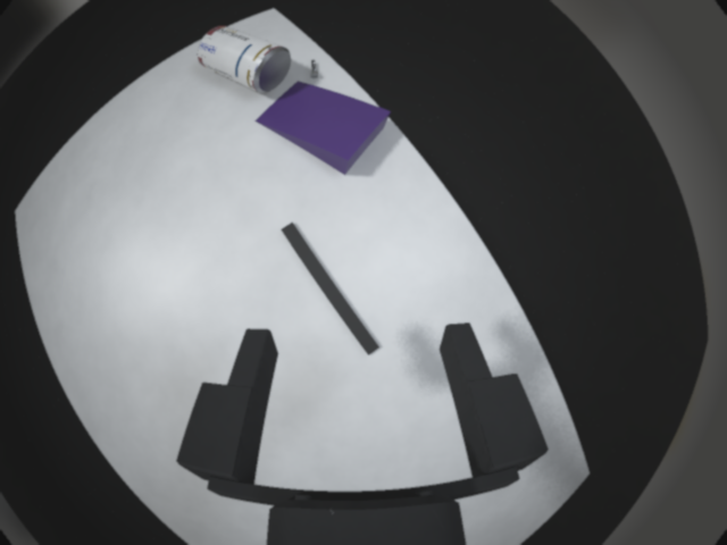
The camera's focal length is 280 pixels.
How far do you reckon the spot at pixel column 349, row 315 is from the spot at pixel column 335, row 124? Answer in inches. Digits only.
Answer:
8
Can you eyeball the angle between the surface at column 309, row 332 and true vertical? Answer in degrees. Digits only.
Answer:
90
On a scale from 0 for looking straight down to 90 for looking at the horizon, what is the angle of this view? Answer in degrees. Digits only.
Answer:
11
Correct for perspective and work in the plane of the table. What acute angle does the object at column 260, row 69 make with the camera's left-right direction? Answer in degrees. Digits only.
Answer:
34
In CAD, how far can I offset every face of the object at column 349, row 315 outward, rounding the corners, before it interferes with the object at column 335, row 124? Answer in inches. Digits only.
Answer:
3
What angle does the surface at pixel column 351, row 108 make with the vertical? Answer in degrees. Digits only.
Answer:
75
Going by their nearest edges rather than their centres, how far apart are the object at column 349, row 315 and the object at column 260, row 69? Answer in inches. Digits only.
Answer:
7
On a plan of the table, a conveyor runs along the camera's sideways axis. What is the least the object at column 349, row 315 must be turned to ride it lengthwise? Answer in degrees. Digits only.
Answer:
55
